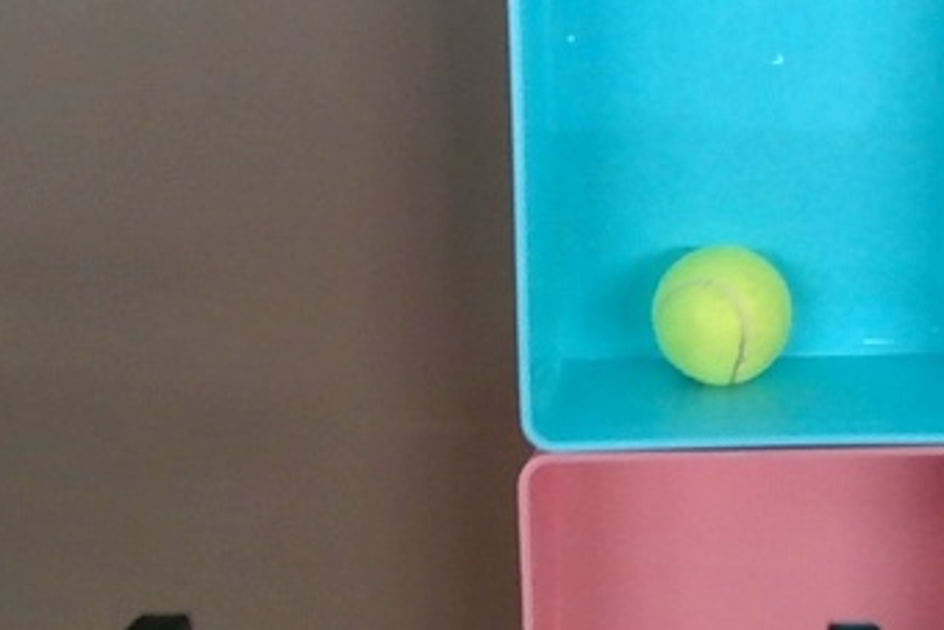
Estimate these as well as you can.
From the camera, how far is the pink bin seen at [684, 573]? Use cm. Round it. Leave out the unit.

58

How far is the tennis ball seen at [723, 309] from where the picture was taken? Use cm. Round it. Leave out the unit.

49

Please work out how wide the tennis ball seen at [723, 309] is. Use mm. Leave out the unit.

64

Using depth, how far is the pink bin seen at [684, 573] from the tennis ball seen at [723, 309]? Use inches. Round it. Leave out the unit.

7

